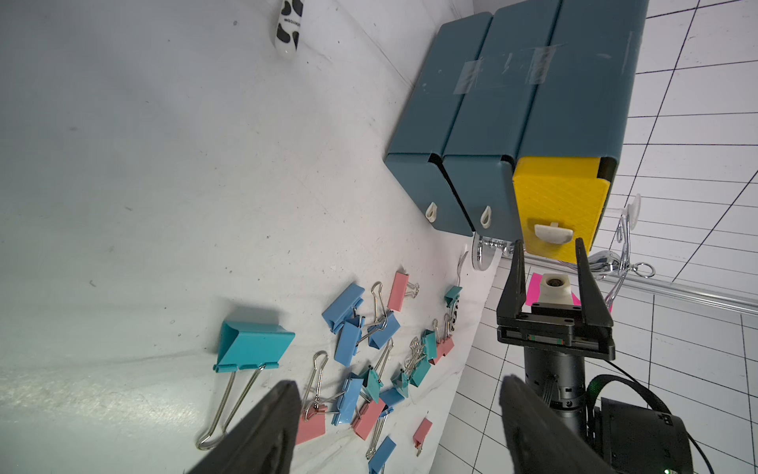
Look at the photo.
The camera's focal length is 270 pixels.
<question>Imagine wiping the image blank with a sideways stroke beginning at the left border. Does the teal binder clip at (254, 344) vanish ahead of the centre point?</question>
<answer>yes</answer>
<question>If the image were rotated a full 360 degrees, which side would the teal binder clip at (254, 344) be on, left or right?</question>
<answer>left</answer>
